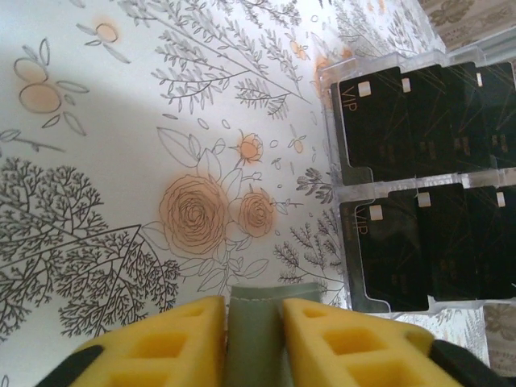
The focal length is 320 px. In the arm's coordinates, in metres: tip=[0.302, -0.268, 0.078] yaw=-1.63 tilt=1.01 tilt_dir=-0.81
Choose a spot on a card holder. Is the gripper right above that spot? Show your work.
Card holder: at (258, 347)
Spot straight below the gripper: (265, 308)
Error right in the picture ≈ -0.001 m
Error up in the picture ≈ -0.011 m
Picture right, in the arm's axes = (cos(yaw), sin(yaw)) = (cos(-1.63), sin(-1.63)) = (-0.059, -0.998)
Picture up, in the arm's axes = (-sin(yaw), cos(yaw)) = (0.998, -0.059)
Move = error right × picture right + error up × picture up = -0.001 × (-0.059, -0.998) + (-0.011) × (0.998, -0.059) = (-0.011, 0.002) m
Goal = tip + move = (0.302, -0.268) + (-0.011, 0.002) = (0.291, -0.266) m
Distance to move = √((-0.011)² + 0.002²) = 0.011 m
Lined up (within 0.02 m)? 0.011 < 0.02, so yes
